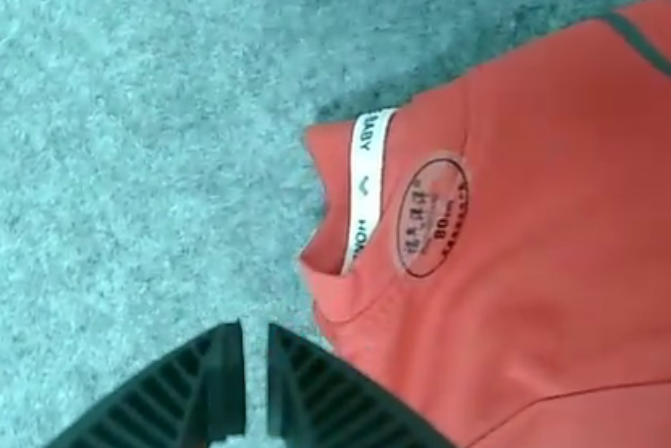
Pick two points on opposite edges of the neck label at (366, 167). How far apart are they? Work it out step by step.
True span ≈ 4.6 cm
Endpoints: (352, 265), (375, 112)
Span in pixels = √((375 − 352)² + (265 − 112)²) = 155 px
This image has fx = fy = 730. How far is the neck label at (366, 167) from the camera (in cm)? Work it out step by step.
Depth = focal length × true span / span in pixels = 730 × 4.6 / 155 = 21.7 cm
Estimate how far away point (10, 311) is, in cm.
25.2
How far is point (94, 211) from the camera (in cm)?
24.2
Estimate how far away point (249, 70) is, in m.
0.226
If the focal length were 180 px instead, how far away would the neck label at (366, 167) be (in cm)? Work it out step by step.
Depth = focal length × true span / span in pixels = 180 × 4.6 / 155 = 5.3 cm
